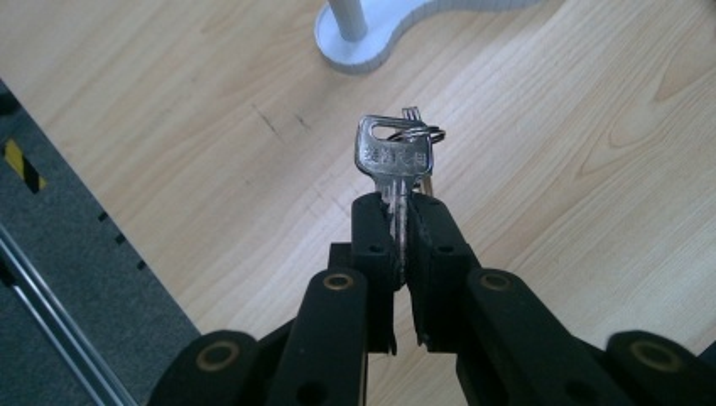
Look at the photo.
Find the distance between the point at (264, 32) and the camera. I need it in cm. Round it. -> Approx. 29 centimeters.
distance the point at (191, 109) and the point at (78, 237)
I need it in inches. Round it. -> Approx. 38 inches.
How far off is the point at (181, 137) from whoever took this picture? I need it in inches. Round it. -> Approx. 12 inches.
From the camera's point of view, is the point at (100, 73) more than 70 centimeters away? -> Nope.
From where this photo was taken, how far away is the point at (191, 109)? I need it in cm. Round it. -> Approx. 30 centimeters.
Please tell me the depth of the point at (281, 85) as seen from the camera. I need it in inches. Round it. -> Approx. 11 inches.
